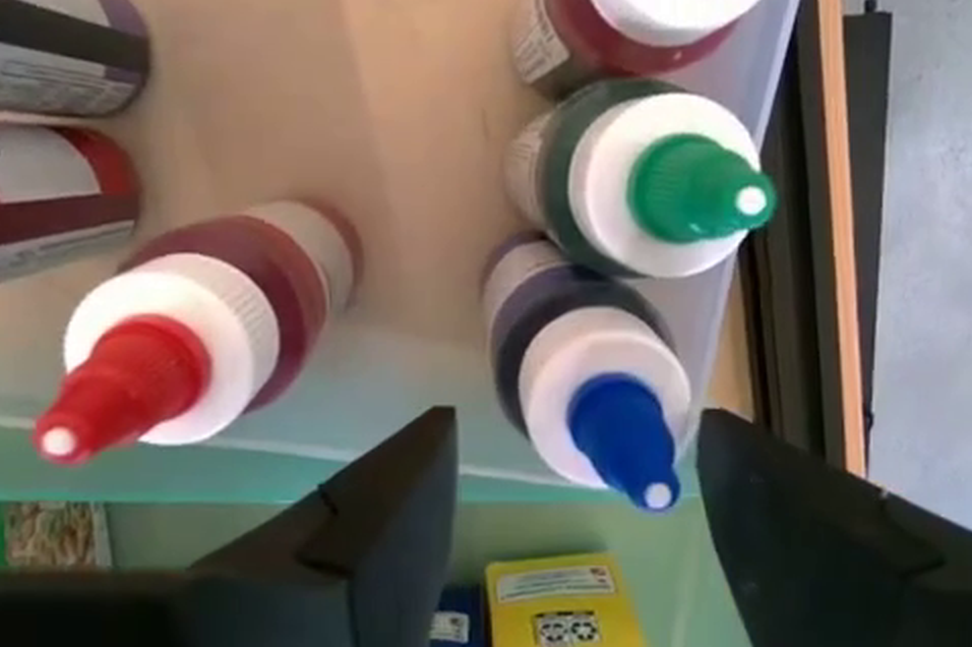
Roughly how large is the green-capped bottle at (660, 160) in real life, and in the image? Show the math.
Actual size ~ 3.4 cm
Opposite edges: (568, 253), (717, 103)
Size in the image = sqrt((717 - 568)**2 + (253 - 103)**2) = 211 px
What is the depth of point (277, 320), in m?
0.107
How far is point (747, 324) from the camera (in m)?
0.204
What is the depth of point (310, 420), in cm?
20.0
